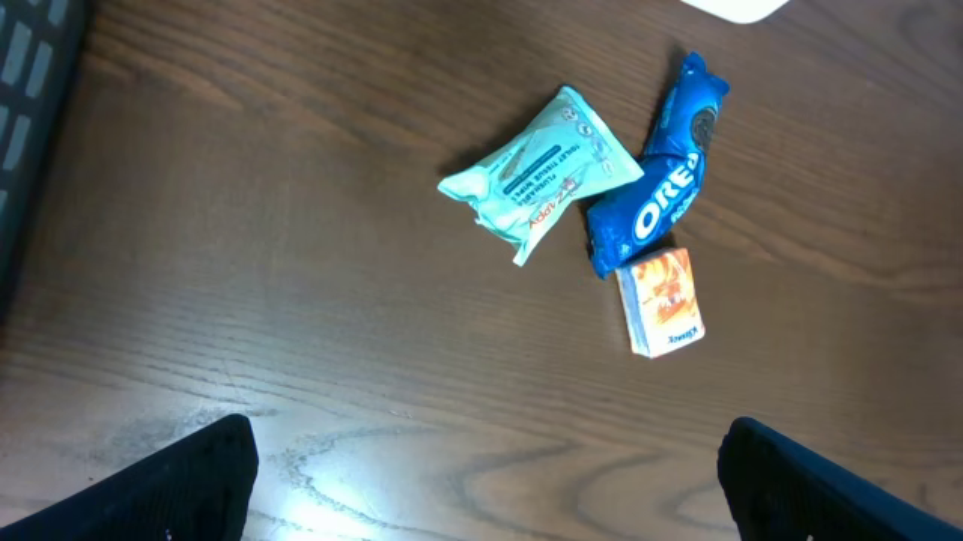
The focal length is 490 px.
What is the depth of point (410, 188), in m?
0.333
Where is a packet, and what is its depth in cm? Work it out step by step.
Location: (566, 160)
Edges: (480, 225), (607, 126)
Apparent size = √((607 − 480)² + (225 − 126)²) = 161 px
True size ≈ 11.4 cm
Distance from the camera = focal length × true size / apparent size = 490 × 11.4 / 161 = 34.7 cm
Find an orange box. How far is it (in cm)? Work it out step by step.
Location: (664, 317)
Edges: (650, 256), (670, 350)
Apparent size = √((670 − 650)² + (350 − 256)²) = 96 px
True size ≈ 7.3 cm
Distance from the camera = focal length × true size / apparent size = 490 × 7.3 / 96 = 37.3 cm
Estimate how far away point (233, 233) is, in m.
0.302
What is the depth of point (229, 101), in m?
0.298
